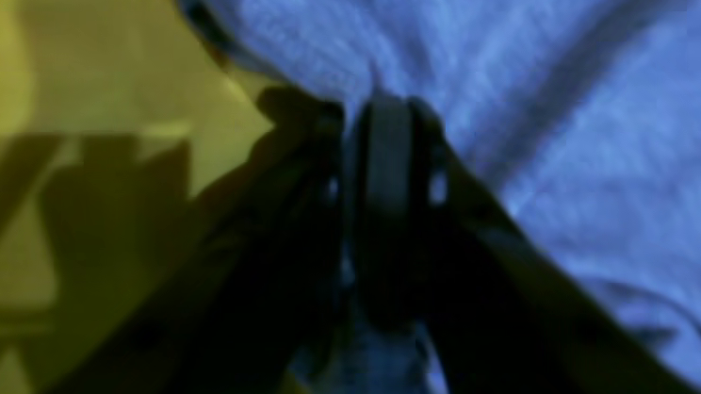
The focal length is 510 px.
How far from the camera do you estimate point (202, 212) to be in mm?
123

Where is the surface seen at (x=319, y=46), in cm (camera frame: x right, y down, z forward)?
(-0.7, -3.3, 11.1)

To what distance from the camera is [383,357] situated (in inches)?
4.11

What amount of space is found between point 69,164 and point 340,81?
66mm

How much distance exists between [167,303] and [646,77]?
12.4 cm

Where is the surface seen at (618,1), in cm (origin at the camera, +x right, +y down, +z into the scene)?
(7.0, -5.1, 12.9)

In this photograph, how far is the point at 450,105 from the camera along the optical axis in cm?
12.2

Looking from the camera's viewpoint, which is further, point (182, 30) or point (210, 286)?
point (182, 30)

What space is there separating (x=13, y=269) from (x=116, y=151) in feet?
0.113

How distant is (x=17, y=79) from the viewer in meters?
0.120

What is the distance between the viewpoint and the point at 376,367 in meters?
0.105

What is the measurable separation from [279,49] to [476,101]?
1.94 inches

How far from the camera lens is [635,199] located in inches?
5.05

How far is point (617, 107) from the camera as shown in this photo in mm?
126

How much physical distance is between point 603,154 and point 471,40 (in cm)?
4.4

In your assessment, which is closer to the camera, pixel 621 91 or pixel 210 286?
pixel 210 286

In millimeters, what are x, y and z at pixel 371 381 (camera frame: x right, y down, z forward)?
(4, 37, 105)

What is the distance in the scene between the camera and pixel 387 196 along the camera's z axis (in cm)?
9.7

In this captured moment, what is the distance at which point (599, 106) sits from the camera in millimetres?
123

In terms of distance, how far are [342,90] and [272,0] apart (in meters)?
0.025
